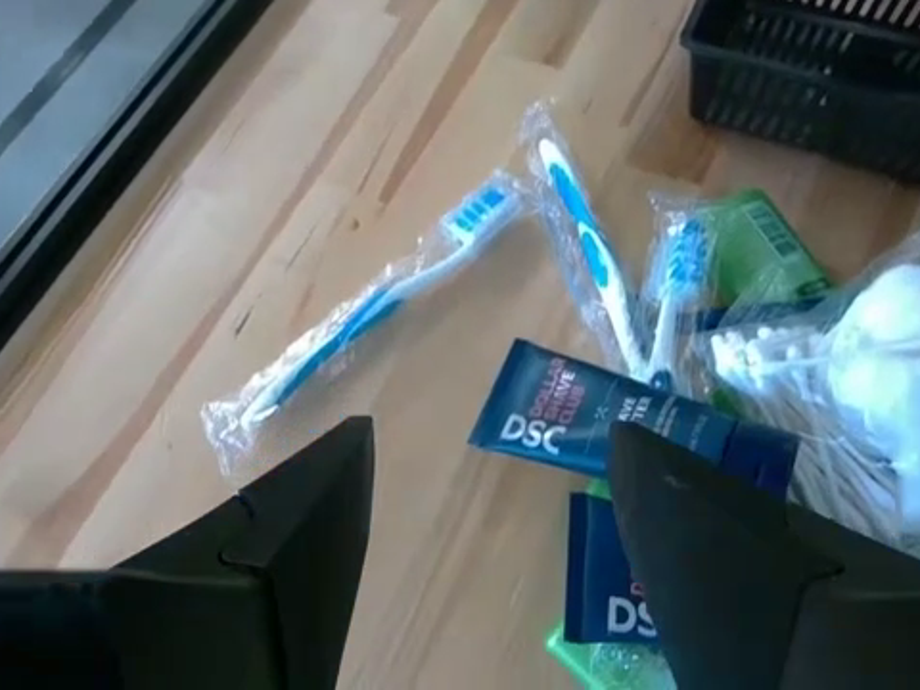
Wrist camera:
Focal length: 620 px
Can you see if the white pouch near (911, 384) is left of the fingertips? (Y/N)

N

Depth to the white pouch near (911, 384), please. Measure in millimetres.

About 181 mm

